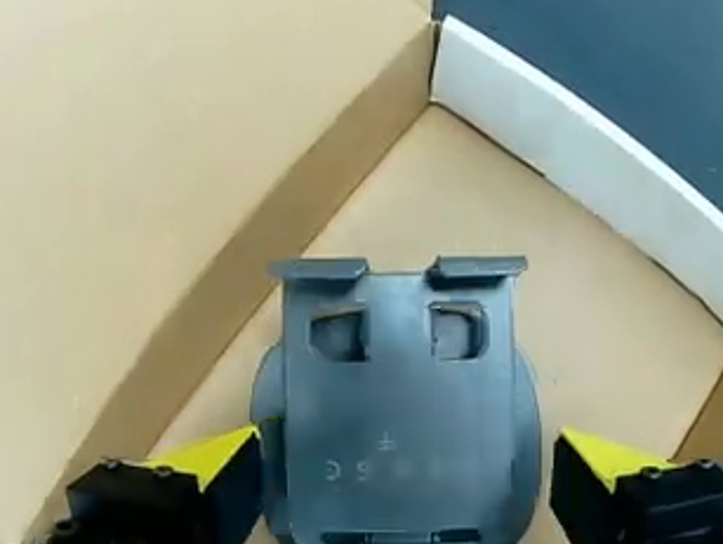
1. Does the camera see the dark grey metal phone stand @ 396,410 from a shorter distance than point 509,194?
yes
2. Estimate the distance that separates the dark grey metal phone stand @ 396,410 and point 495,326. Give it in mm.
31 millimetres
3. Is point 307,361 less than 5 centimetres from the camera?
no
